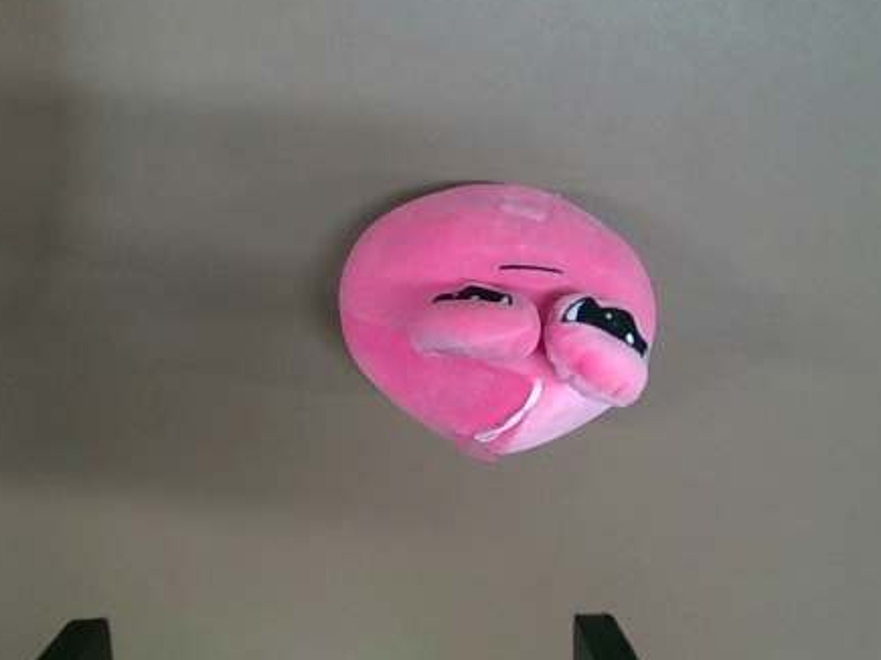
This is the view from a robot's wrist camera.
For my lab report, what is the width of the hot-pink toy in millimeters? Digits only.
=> 169
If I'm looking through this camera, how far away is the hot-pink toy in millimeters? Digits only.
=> 358
